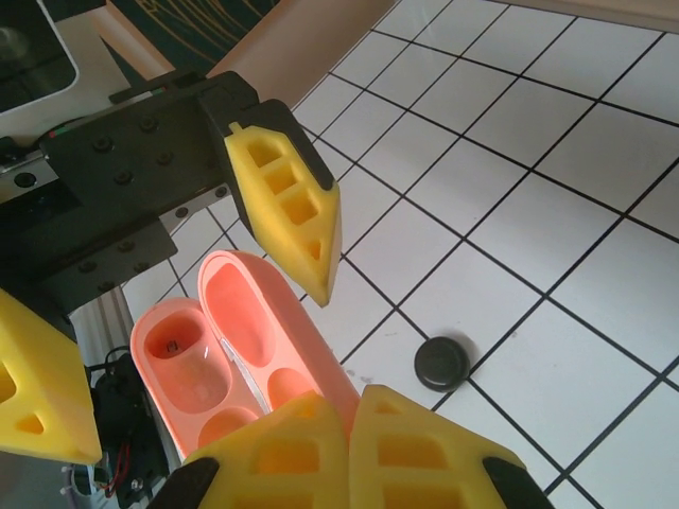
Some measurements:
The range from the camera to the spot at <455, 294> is 41.0 centimeters.
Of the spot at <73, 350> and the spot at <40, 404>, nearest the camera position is the spot at <40, 404>.
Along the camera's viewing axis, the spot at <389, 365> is 40.9 centimeters out.
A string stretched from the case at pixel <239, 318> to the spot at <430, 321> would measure 32.8 centimeters.
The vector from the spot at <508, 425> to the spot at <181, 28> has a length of 65.6 centimeters.
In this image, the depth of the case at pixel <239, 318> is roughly 10.5 centimeters.
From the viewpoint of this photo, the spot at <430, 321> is 41.0 centimeters away.
